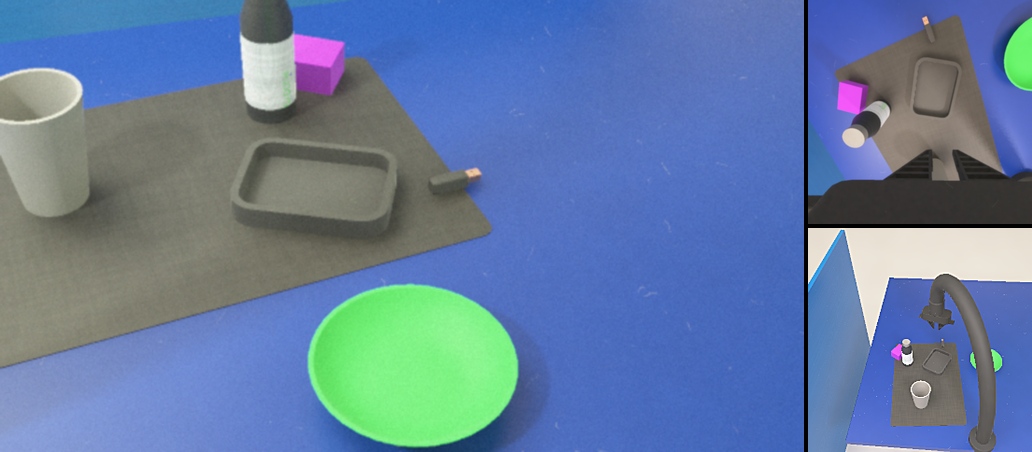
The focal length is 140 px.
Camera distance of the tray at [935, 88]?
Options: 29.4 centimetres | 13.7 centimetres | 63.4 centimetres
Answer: 29.4 centimetres
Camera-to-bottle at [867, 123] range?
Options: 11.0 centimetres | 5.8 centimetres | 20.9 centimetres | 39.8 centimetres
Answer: 20.9 centimetres
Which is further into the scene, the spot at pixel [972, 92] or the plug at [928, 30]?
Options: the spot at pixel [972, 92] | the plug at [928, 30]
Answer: the spot at pixel [972, 92]
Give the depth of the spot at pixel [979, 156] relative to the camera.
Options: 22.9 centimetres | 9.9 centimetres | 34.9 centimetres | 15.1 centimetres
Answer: 34.9 centimetres
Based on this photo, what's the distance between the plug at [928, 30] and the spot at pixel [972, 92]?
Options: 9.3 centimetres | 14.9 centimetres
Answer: 14.9 centimetres
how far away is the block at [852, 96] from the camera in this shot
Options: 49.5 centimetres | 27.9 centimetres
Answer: 27.9 centimetres
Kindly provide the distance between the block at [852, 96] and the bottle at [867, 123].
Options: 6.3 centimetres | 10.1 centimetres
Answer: 10.1 centimetres
